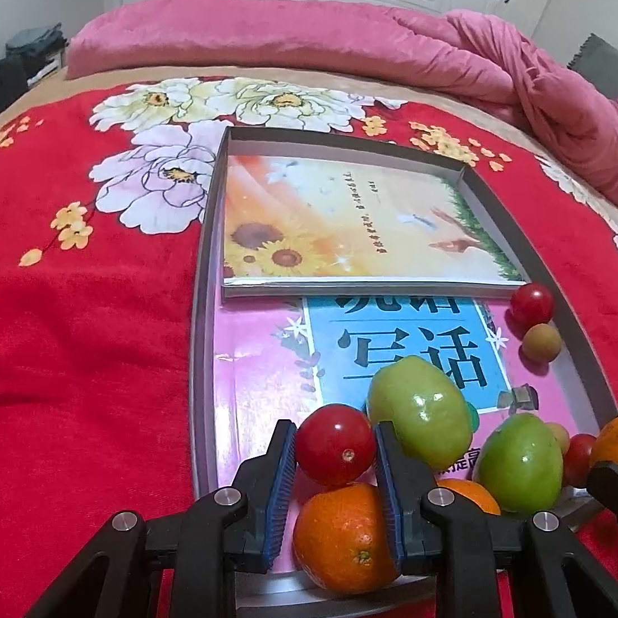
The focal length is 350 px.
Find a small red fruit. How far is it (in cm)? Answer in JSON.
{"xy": [334, 442], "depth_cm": 10.7}
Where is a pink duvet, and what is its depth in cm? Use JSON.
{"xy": [471, 57], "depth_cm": 50.5}
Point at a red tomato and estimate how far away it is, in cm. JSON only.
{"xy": [530, 303], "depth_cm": 20.1}
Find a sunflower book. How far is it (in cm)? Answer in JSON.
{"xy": [306, 224], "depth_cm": 20.6}
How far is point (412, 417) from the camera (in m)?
0.126
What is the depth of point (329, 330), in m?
0.177
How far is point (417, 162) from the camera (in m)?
0.282
